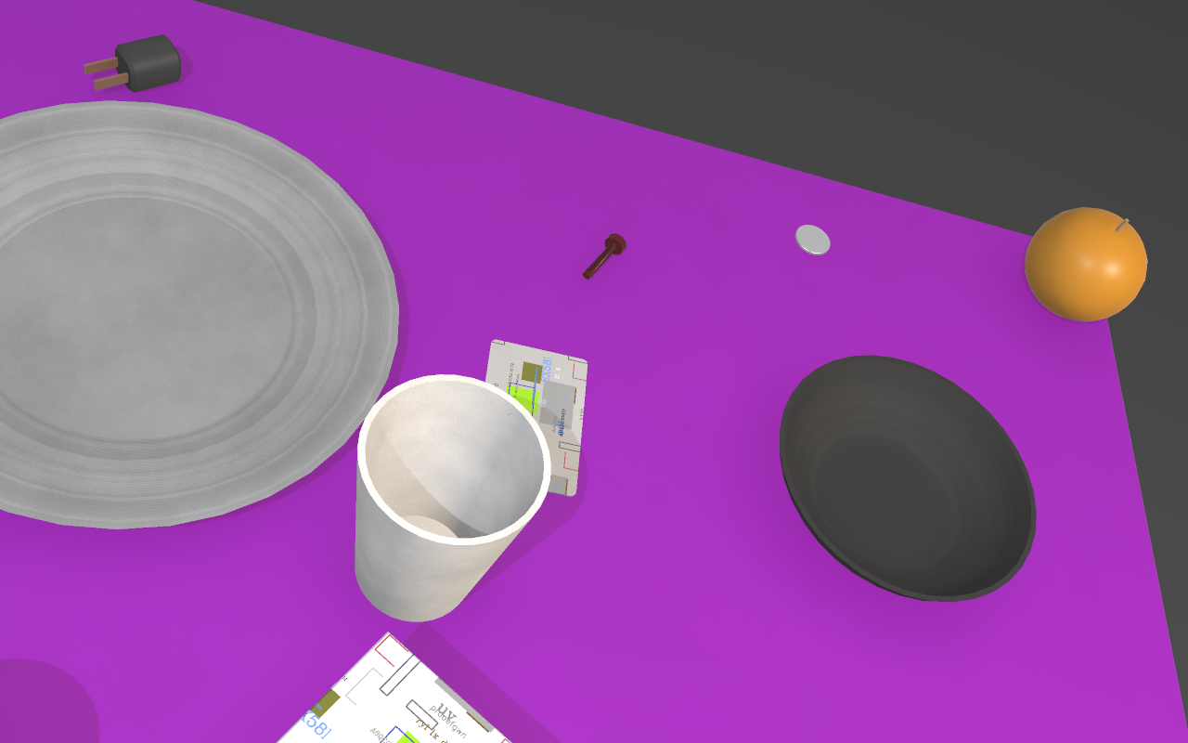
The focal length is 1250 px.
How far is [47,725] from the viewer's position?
0.505 meters

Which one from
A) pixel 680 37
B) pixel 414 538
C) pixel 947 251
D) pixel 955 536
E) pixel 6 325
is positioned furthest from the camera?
pixel 680 37

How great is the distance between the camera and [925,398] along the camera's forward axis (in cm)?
70.9

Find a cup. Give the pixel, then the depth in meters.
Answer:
[445, 487], 0.581 meters

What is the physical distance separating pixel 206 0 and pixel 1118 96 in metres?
1.562

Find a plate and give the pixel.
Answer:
(176, 315)

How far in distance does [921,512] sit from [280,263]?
0.369 metres

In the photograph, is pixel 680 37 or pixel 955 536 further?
pixel 680 37

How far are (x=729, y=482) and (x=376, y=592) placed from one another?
8.06 inches

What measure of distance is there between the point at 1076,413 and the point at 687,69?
50.90 inches

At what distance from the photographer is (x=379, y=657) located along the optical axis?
49.8cm

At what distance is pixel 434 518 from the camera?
1.967ft

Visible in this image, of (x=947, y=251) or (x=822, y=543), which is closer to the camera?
(x=822, y=543)

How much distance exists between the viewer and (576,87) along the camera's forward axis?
185.6cm

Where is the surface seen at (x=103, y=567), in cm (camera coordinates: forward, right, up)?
(54.7, -21.4, -8.6)

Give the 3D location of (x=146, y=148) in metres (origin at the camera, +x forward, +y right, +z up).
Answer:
(0.665, -0.238, 0.118)

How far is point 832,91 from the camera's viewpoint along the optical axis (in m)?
2.021

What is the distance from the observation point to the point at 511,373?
664 millimetres

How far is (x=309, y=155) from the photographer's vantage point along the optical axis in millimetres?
710
